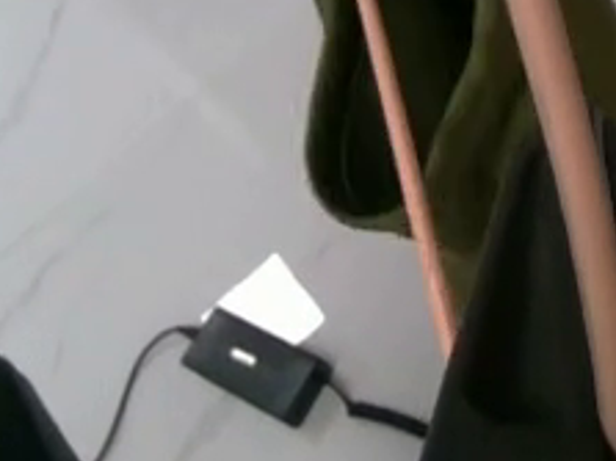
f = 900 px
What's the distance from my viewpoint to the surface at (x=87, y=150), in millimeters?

1680 millimeters from the camera.

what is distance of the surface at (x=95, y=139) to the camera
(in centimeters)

I'd estimate 168.5 centimeters.

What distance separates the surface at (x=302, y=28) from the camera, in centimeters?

Maybe 159.3 centimeters.

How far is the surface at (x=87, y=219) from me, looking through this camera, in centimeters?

161.2 centimeters.

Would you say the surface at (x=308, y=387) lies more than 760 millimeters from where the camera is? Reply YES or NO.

YES

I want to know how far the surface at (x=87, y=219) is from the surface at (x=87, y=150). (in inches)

Looks like 5.6 inches.

